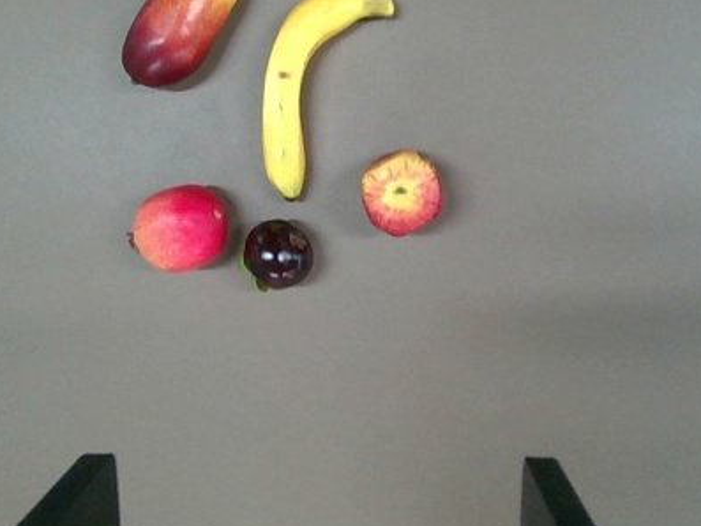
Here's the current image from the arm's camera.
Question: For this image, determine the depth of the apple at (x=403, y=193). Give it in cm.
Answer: 54.7 centimetres

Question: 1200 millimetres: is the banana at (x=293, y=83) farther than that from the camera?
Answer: Nope

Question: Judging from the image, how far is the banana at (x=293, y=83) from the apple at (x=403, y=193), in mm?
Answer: 132 millimetres

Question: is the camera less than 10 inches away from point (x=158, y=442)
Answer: Nope

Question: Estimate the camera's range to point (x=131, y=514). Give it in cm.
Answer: 67.6 centimetres

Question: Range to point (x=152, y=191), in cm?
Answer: 63.2 centimetres

